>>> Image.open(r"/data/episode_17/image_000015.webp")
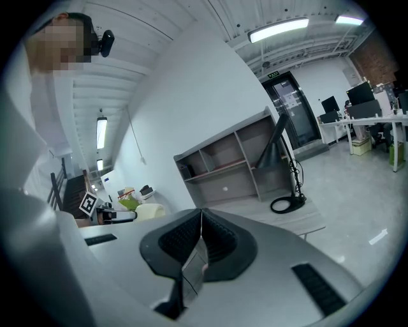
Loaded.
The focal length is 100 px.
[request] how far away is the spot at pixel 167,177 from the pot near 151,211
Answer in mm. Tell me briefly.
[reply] Approximately 1153 mm.
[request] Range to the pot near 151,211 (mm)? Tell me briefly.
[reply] Somewhere near 261 mm.
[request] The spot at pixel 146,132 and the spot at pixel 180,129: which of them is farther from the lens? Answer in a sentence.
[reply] The spot at pixel 146,132 lies farther out.
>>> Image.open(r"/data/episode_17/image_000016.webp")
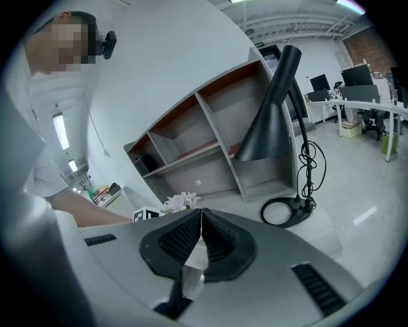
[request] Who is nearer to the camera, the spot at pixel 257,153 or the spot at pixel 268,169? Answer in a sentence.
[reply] The closer one is the spot at pixel 257,153.
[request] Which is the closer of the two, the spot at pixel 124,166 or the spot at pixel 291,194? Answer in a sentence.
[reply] It's the spot at pixel 291,194.
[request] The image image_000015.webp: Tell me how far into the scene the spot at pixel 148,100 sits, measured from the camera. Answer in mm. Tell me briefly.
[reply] Looks like 1198 mm.
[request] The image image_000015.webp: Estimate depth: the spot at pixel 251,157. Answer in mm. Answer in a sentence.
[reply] The depth is 715 mm.
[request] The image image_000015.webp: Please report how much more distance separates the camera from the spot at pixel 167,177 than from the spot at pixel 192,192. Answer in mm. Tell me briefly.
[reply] Around 390 mm, I think.
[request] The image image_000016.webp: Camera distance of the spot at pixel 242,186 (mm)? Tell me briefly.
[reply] 457 mm, roughly.
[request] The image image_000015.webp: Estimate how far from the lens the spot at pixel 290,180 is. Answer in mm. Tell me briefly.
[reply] Approximately 541 mm.
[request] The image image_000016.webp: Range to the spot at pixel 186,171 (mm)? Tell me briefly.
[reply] Around 660 mm.
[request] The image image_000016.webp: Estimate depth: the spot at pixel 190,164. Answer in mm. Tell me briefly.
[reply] Looks like 624 mm.
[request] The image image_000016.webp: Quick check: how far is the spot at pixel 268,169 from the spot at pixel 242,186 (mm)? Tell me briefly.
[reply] Best guess: 179 mm.
